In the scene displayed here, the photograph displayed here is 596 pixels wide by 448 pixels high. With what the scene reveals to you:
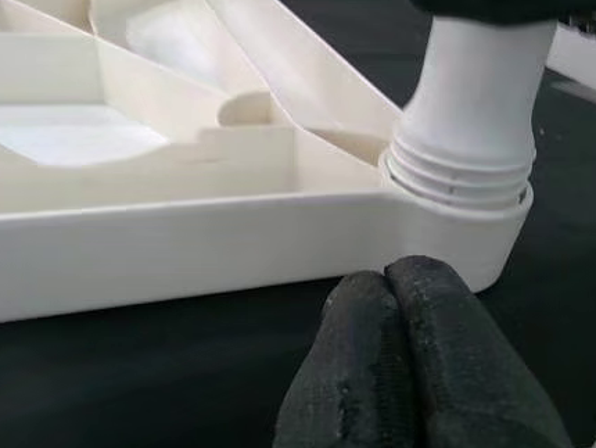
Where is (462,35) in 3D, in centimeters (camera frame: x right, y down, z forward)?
(4.5, -5.2, 15.0)

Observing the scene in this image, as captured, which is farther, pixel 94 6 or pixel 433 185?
pixel 94 6

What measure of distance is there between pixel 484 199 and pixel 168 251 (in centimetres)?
9.7

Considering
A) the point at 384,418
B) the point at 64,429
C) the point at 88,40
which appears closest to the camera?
the point at 384,418

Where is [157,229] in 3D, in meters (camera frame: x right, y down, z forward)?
(-0.038, 0.002, 0.159)

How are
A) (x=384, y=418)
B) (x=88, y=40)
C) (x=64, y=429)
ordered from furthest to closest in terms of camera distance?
(x=88, y=40) > (x=64, y=429) > (x=384, y=418)

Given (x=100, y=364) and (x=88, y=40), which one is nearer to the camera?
(x=100, y=364)

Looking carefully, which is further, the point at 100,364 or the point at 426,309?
the point at 100,364

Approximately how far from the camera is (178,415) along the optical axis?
0.165m

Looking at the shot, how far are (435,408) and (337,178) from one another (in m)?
0.142

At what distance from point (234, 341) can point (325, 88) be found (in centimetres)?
16.4

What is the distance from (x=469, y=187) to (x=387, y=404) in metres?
0.122

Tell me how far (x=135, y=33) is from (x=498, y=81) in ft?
0.945

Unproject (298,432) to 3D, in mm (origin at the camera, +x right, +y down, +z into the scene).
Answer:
(0, 23, 61)

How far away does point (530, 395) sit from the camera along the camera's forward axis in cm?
6.0

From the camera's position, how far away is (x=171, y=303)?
18.4 cm

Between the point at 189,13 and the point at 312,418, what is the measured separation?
0.376 m

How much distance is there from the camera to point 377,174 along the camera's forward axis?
18.5 centimetres

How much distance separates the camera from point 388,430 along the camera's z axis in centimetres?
5.9

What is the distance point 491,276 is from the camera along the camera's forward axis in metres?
0.195

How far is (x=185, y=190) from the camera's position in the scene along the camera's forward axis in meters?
0.206

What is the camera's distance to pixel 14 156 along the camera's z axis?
0.600 feet

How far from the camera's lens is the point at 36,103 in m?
0.285
